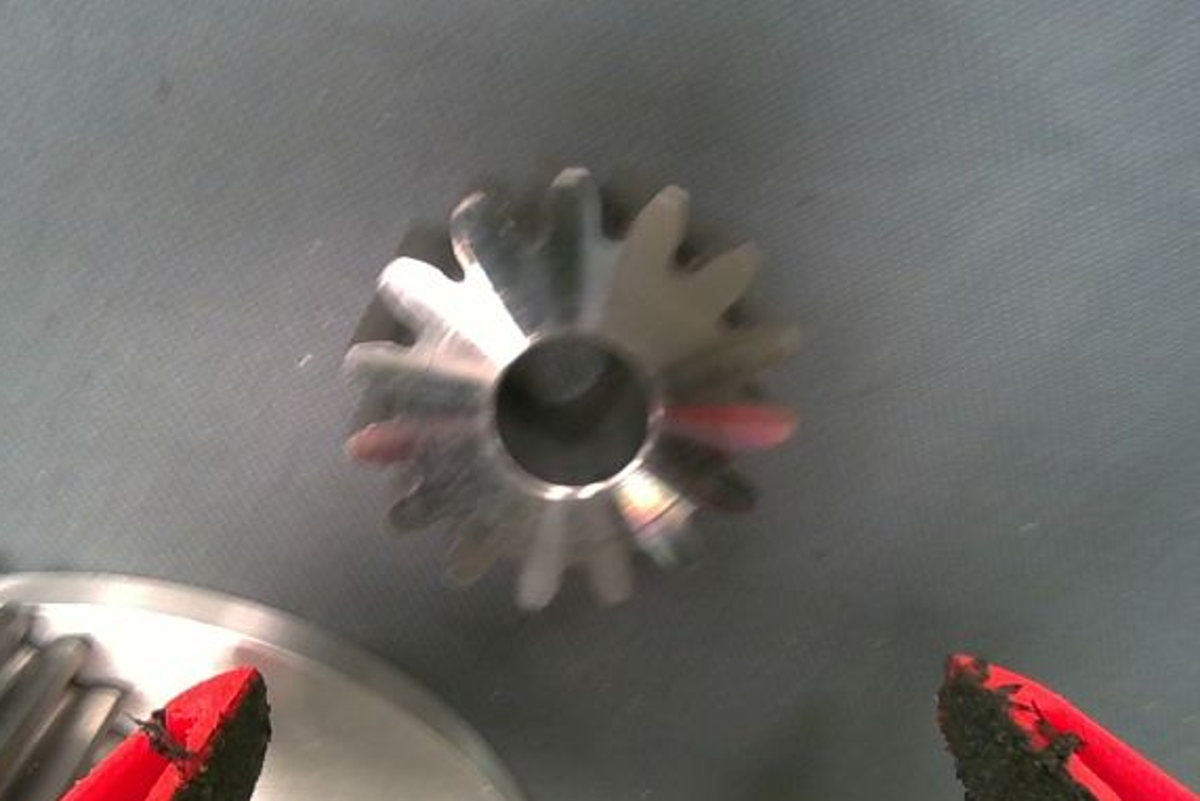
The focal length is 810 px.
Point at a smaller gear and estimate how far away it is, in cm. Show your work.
Position in the image: (572, 404)
Endpoints: (403, 529), (725, 252)
Apparent size = sqrt((725 - 403)**2 + (529 - 252)**2) = 425 px
Physical size ~ 4.7 cm
Depth = focal length * physical size / apparent size = 810 * 4.7 / 425 = 9.0 cm
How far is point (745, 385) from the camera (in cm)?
8.4
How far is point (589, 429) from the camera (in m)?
0.088
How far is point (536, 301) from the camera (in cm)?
7.8
